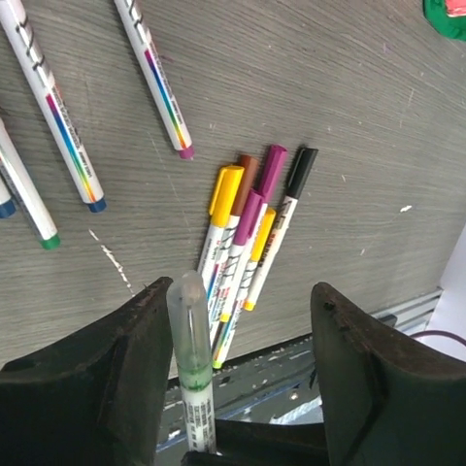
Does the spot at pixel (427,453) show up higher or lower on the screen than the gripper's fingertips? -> lower
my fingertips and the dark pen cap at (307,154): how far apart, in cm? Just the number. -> 19.4
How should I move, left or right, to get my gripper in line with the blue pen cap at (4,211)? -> left
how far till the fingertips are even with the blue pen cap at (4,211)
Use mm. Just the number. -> 42
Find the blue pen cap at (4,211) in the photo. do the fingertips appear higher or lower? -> lower
